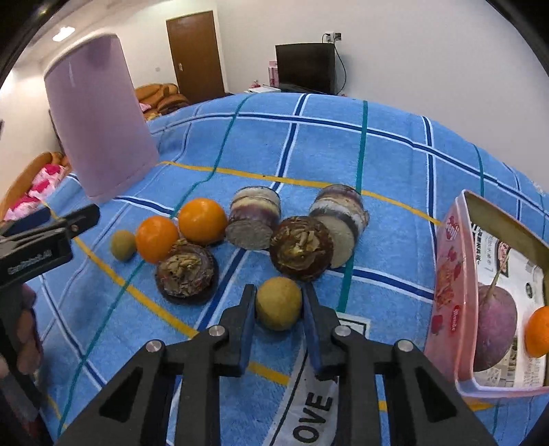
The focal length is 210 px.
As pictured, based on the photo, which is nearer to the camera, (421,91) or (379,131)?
(379,131)

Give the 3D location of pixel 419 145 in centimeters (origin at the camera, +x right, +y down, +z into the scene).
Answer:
(15.5, -9.9, 17.5)

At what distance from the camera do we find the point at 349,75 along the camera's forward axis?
1.16 m

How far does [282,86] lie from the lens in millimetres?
1707

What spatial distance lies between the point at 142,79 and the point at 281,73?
289.2cm

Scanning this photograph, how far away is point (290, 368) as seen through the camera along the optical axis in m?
0.10

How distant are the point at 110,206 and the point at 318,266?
0.26 meters

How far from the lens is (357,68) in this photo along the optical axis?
1060 mm

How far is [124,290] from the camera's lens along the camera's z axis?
5.22 inches

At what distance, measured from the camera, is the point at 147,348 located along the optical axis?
0.06 metres

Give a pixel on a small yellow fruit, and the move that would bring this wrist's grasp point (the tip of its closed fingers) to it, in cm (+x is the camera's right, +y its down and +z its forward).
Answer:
[279,304], offset (0.0, -0.2, -2.6)

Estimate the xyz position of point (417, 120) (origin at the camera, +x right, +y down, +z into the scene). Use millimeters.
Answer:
(165, -137, 179)

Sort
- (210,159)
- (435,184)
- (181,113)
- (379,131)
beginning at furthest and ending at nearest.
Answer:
(181,113) > (210,159) > (379,131) > (435,184)

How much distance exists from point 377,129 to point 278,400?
0.25 m

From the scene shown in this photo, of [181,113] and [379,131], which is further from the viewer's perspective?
[181,113]

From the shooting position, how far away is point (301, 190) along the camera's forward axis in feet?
0.63

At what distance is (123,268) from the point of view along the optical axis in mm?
145
